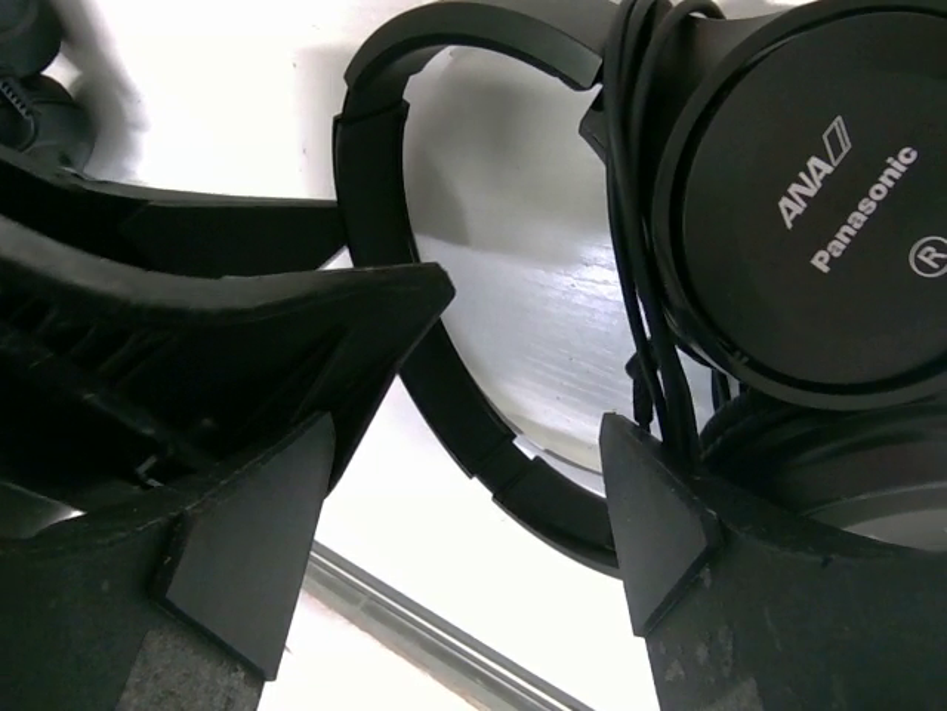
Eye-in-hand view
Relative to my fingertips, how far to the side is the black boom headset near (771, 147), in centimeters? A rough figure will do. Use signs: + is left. -5
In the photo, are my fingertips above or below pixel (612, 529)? above
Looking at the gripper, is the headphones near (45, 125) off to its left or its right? left
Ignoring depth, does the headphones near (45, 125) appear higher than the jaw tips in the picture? yes
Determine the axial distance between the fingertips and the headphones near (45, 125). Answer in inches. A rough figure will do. 5
